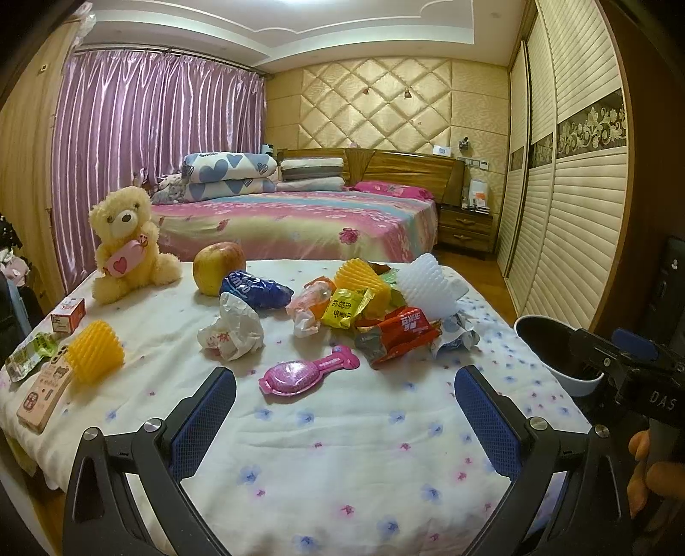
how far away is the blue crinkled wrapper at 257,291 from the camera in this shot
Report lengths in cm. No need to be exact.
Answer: 34 centimetres
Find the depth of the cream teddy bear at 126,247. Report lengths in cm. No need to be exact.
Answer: 34 centimetres
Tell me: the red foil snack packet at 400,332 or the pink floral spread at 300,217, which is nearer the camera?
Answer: The red foil snack packet
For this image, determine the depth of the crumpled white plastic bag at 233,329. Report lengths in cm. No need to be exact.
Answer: 25 centimetres
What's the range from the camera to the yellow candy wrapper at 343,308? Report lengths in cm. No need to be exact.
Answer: 30 centimetres
